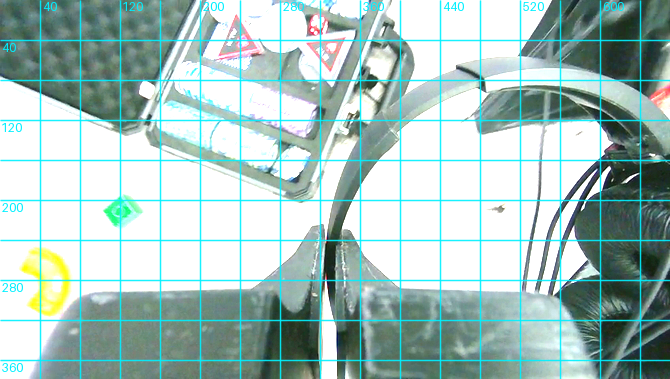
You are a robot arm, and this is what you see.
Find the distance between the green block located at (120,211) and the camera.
42.0 centimeters.
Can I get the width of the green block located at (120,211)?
3.9 centimeters.
